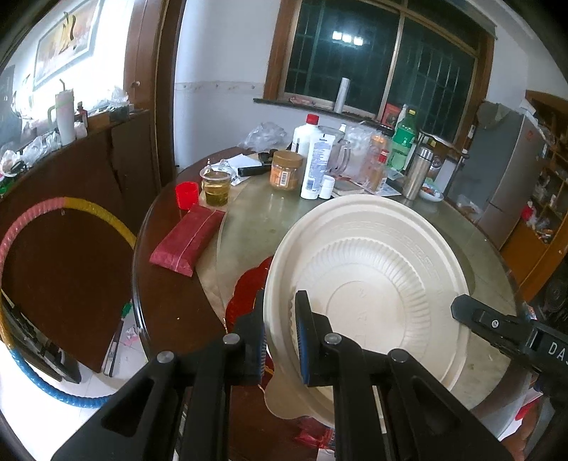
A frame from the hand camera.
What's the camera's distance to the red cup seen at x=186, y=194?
42.7 cm.
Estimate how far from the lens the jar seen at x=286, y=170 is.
46.6 cm.
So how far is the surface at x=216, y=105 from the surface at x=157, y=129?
49.6 cm.
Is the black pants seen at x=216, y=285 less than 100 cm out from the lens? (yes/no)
I can't see the black pants here.
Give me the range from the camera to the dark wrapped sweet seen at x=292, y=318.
I can't tell, because I don't see any dark wrapped sweet.
